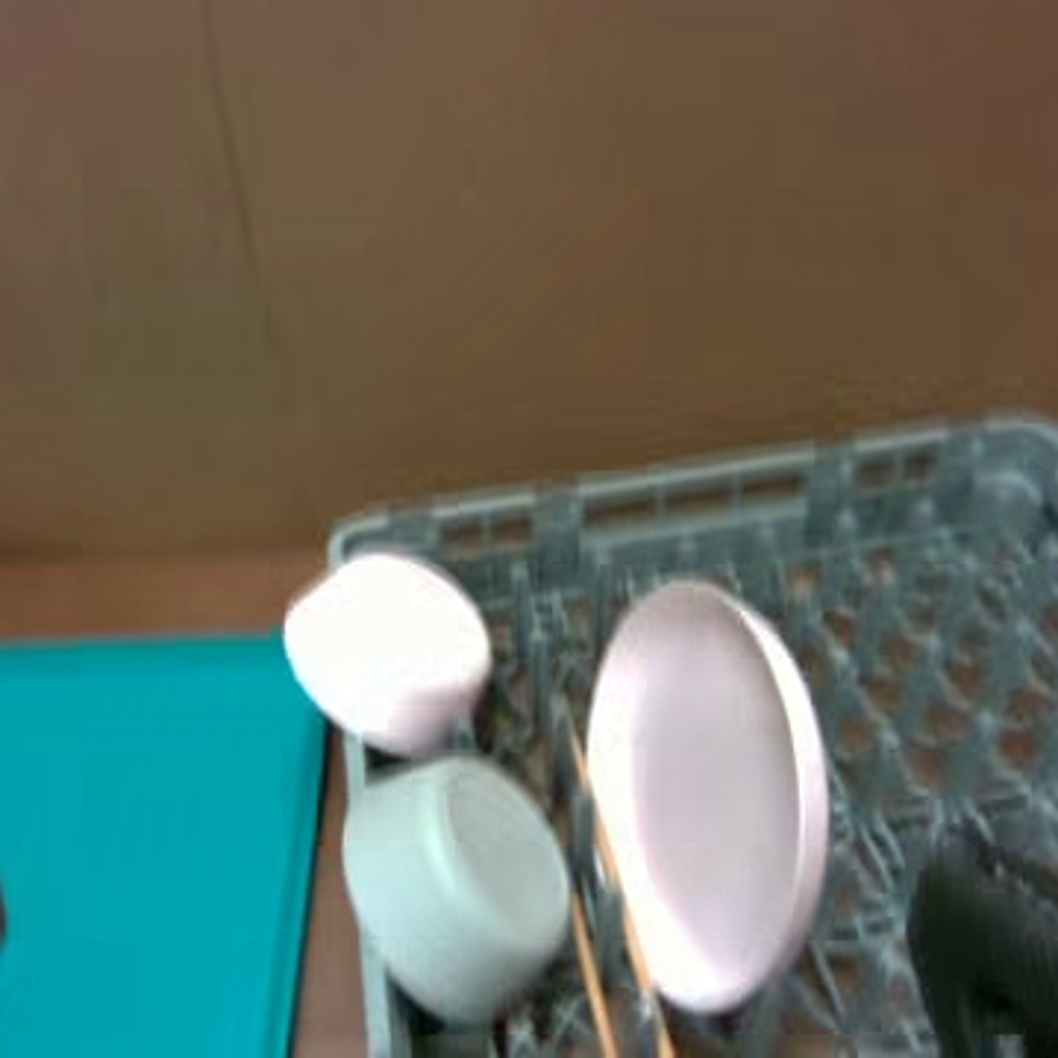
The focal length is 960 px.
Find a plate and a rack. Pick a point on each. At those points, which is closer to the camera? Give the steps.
Plate: at (712, 794), depth ≈ 43.9 cm
Rack: at (1047, 589), depth ≈ 60.6 cm
Compare the depths: 43.9 < 60.6
Answer: plate
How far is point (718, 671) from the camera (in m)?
0.439
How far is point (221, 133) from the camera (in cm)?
54.5
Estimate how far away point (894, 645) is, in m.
0.615
